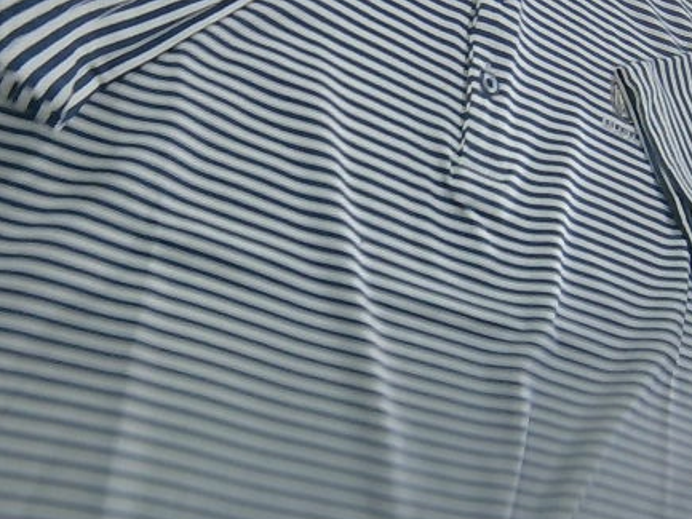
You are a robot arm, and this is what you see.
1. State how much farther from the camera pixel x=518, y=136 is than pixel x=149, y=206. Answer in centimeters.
Pixel x=518, y=136 is 9.9 cm farther back.
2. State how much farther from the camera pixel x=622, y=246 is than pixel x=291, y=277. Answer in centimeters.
Pixel x=622, y=246 is 9.6 cm farther back.
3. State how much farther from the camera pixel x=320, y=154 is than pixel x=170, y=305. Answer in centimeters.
Pixel x=320, y=154 is 4.1 cm farther back.
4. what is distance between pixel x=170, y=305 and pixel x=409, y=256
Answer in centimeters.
approx 10.4 cm
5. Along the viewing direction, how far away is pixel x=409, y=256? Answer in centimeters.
Roughly 30.8 cm.
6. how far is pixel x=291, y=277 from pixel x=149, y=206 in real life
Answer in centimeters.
Best guess: 5.9 cm.
